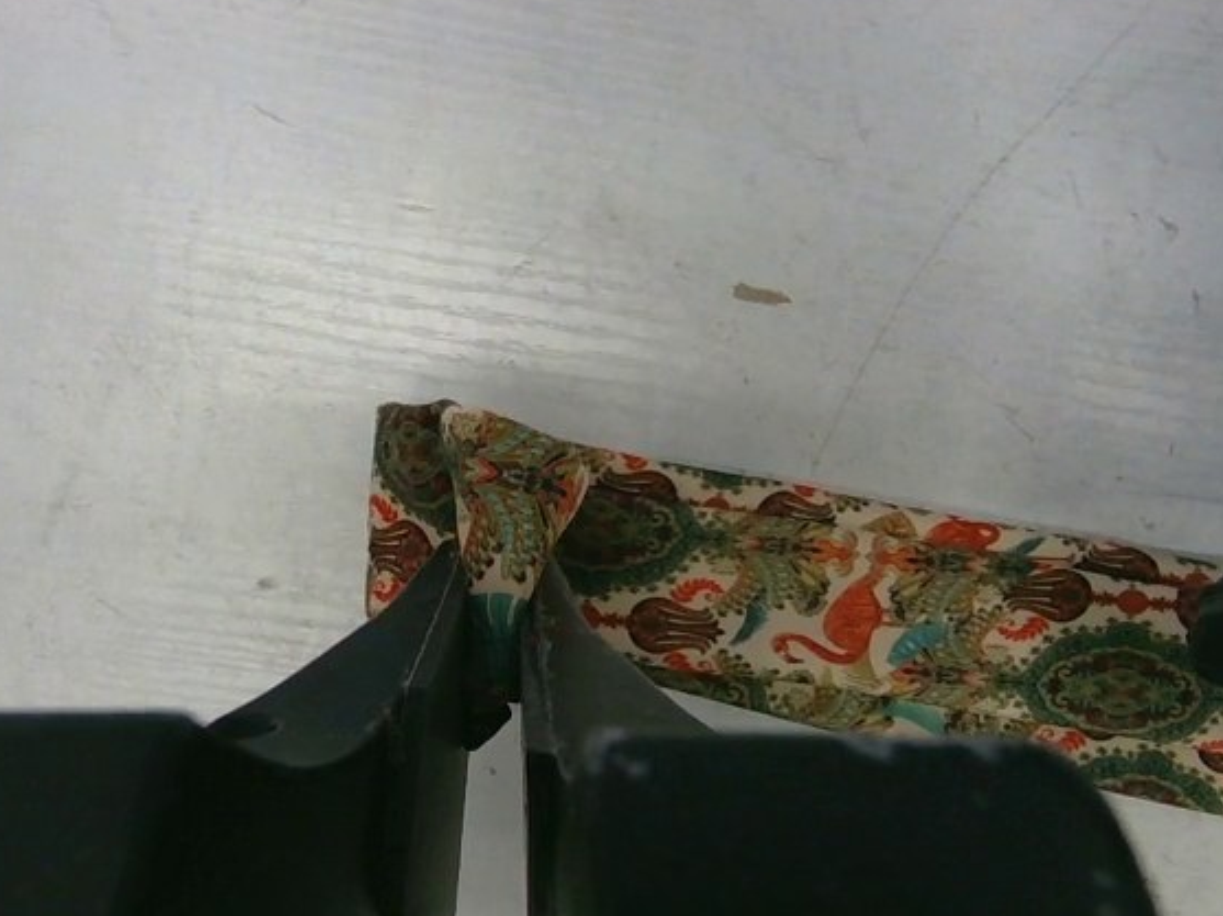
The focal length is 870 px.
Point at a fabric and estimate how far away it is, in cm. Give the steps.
Position in the image: (802, 602)
Edges: (784, 716), (831, 493)
Apparent span = √((831 − 784)² + (716 − 493)²) = 228 px
Real span ≈ 4.9 cm
Distance = focal length × real span ÷ apparent span = 870 × 4.9 ÷ 228 = 18.7 cm
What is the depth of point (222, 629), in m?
0.189
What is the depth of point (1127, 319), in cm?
18.7
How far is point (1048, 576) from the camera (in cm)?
18.1
